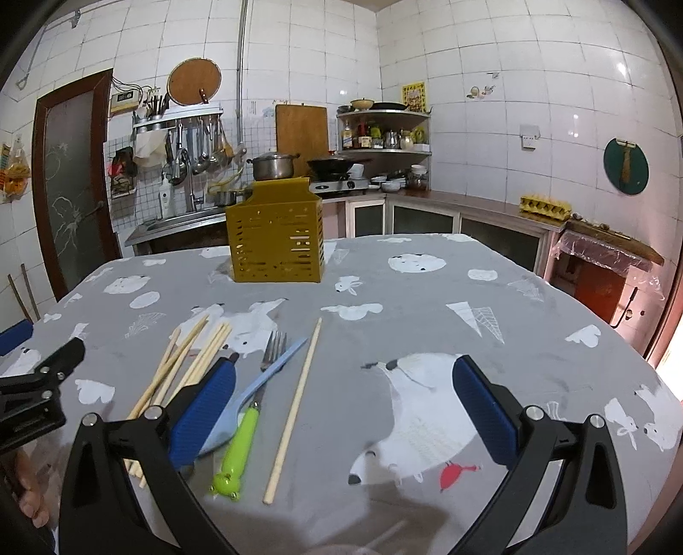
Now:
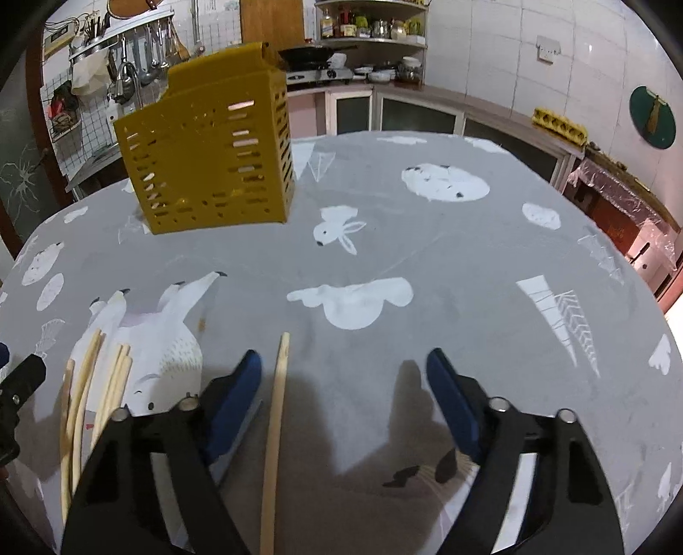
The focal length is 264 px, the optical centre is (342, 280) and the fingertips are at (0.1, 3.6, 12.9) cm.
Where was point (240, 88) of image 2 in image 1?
[300, 207]
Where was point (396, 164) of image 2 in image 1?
[387, 254]
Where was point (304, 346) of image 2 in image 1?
[328, 323]
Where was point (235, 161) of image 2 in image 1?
[294, 246]
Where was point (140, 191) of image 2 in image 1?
[234, 253]
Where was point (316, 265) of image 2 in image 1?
[335, 298]
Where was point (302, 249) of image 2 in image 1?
[328, 292]
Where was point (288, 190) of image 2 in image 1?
[322, 266]
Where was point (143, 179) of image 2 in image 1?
[236, 247]
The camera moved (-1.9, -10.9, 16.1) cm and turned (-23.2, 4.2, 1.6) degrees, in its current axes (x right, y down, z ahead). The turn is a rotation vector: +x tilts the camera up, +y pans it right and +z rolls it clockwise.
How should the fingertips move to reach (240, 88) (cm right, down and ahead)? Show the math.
Match in image 1: (300, 207)
Lens distortion: too large to triangulate
Depth by eye ≈ 13.8 cm
Right of the camera ≈ -7.1 cm
Down from the camera ≈ -13.5 cm
From the fingertips = (right, down, depth) - fingertips = (-7.1, -13.5, 13.8) - (0.1, 3.6, 12.9) = (-7.2, -17.1, 0.9) cm
Between the fingers? no
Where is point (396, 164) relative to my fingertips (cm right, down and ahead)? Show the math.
Match in image 1: (387, 254)
Lens distortion: too large to triangulate
Depth by eye ≈ 29.6 cm
Right of the camera ≈ 6.6 cm
Down from the camera ≈ -14.2 cm
From the fingertips = (right, down, depth) - fingertips = (6.6, -14.2, 29.6) - (0.1, 3.6, 12.9) = (6.5, -17.8, 16.7) cm
Between the fingers? no
